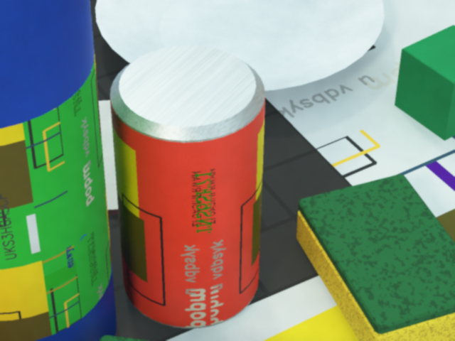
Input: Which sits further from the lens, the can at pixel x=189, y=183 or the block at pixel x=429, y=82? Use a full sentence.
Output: Of the block at pixel x=429, y=82 and the can at pixel x=189, y=183, the one with the larger depth is the block.
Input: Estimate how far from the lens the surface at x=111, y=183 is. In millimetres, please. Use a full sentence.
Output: The picture puts the surface at x=111, y=183 at a depth of 618 mm.
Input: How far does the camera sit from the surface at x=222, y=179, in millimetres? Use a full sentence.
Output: The range from the camera to the surface at x=222, y=179 is 485 mm.
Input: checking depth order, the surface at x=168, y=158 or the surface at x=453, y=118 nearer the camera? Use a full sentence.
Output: The surface at x=168, y=158 and the surface at x=453, y=118 differ in depth, and the closer of them is the surface at x=168, y=158.
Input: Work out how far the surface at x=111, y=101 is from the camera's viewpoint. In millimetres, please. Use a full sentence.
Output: From the look of it, the surface at x=111, y=101 is 486 mm from the camera.
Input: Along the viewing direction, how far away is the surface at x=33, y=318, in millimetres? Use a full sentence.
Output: The picture puts the surface at x=33, y=318 at a depth of 479 mm.
